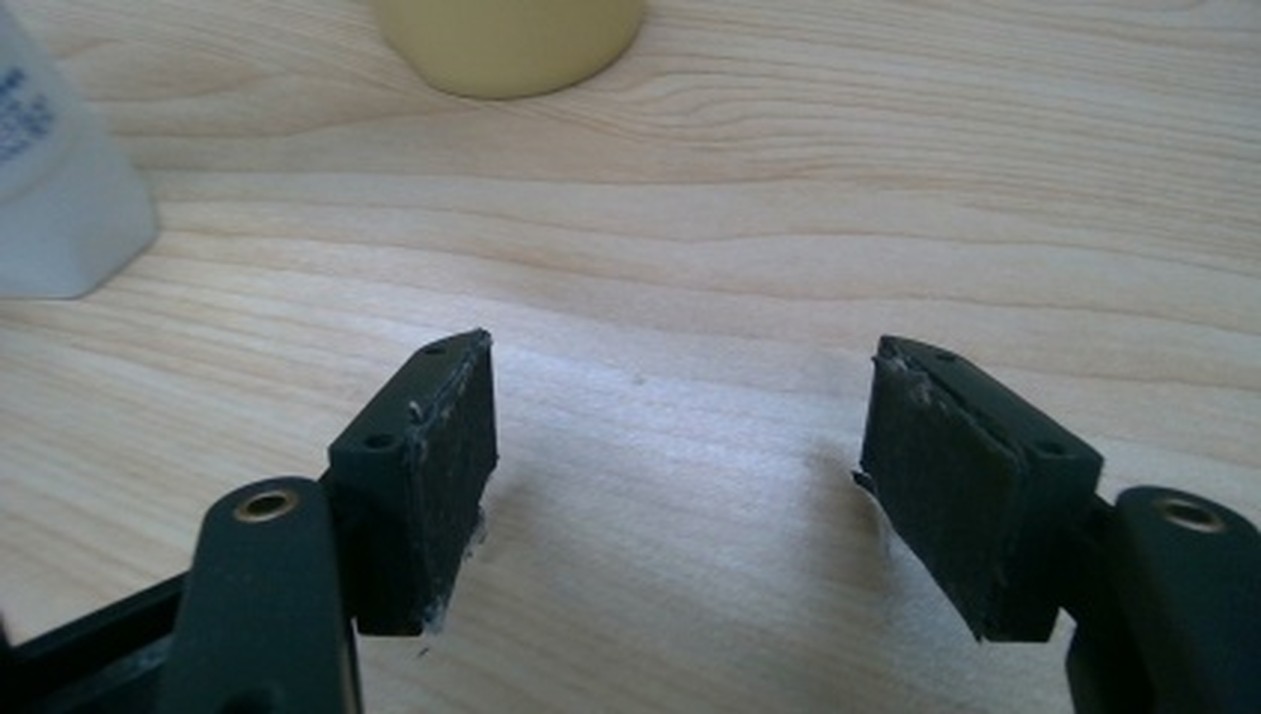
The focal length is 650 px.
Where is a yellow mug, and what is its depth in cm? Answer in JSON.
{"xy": [489, 49], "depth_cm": 14.6}
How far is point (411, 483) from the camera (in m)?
0.067
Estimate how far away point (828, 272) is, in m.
0.132
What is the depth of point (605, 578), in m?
0.103
